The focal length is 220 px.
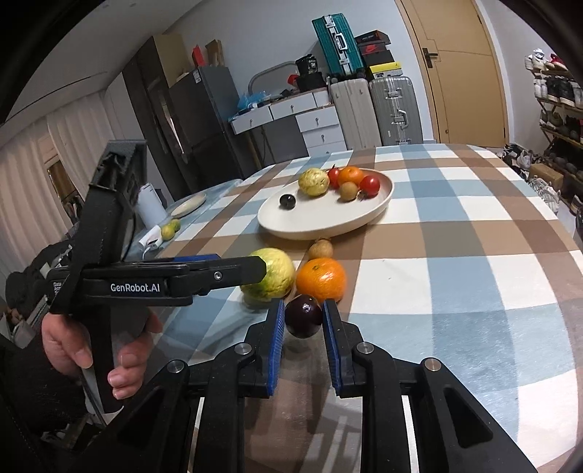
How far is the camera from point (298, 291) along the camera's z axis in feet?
0.639

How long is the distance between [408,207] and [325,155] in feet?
1.475

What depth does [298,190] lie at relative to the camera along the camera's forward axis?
39.9 centimetres

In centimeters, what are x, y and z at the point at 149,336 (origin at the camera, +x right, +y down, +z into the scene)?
(-11.4, 6.3, 12.9)

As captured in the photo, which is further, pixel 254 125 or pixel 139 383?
pixel 254 125

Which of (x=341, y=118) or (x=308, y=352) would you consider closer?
(x=308, y=352)

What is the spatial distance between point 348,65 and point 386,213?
6.330 feet

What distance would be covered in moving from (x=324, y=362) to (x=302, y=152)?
2.744 m

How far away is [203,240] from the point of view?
0.400 meters

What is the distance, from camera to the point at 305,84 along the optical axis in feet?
5.403

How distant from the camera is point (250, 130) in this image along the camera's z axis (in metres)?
2.343

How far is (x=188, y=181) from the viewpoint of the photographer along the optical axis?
110.36 inches

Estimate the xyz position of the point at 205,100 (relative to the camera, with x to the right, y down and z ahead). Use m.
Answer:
(-1.063, -1.661, 1.876)

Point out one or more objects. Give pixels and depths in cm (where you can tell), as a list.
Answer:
- plate [379, 203]
- dark plum [303, 315]: 12.3 cm

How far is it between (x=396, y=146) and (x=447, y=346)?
589 mm

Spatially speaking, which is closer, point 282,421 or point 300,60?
point 282,421

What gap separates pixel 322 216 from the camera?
32.5cm

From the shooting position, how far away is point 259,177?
2.141 feet
